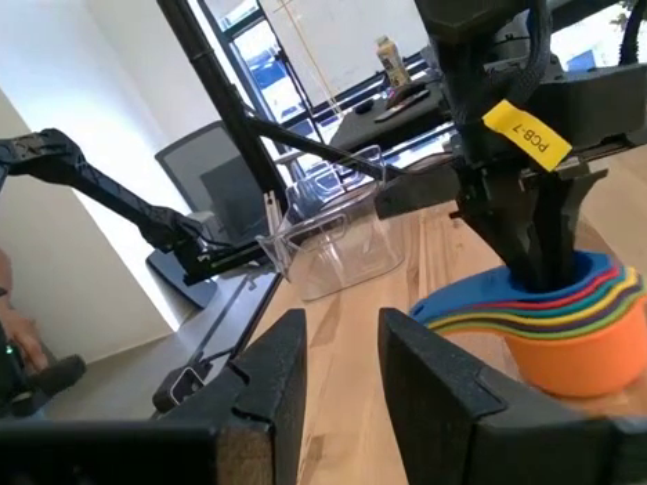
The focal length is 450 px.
Prompt: What planar nudge makes the fingers point straight at the yellow tag, in centimetres?
Response: 10.5 cm right and 3.0 cm up.

Prompt: what's the forward distance to the yellow tag from the fingertips along the tool axis
Measure in centimetres.
Response: Around 14.9 cm to go.

